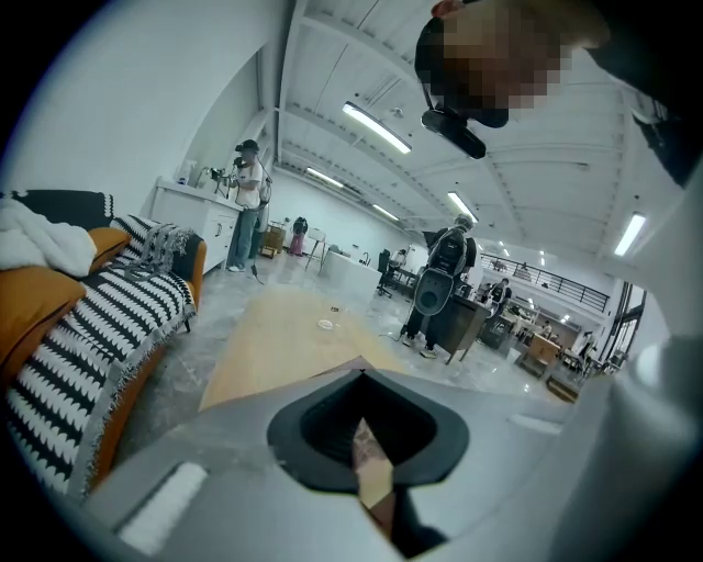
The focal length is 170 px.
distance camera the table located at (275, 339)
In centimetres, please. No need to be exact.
38

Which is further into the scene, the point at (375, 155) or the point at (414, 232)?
point at (414, 232)

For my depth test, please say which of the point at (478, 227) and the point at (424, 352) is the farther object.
point at (478, 227)

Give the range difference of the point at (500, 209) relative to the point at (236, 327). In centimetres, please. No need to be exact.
232

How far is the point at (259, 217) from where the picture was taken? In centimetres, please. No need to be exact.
184

